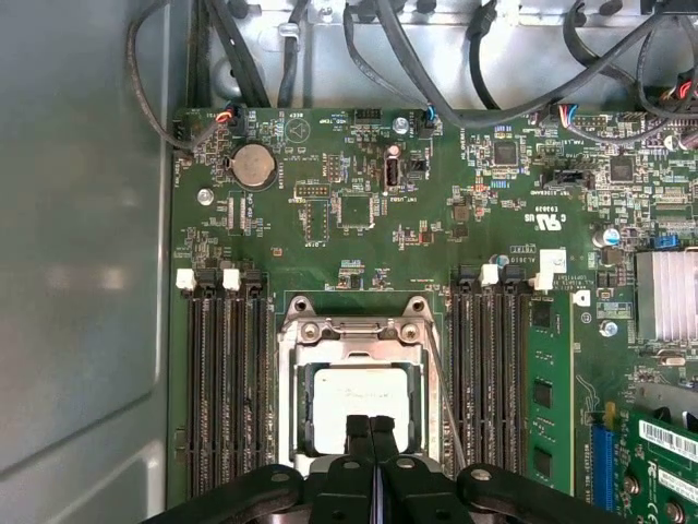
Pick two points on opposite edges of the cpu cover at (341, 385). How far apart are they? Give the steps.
True size: about 7.5 cm
Edge pixels: (278, 385), (437, 385)
Apparent size = 437 - 278 = 159 px
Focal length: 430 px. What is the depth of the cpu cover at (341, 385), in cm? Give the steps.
Distance from the camera = focal length * true size / apparent size = 430 * 7.5 / 159 = 20.3 cm
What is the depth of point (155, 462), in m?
0.198
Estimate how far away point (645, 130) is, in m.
0.214
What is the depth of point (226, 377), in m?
0.202
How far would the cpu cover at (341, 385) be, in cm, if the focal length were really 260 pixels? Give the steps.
Distance from the camera = focal length * true size / apparent size = 260 * 7.5 / 159 = 12.3 cm
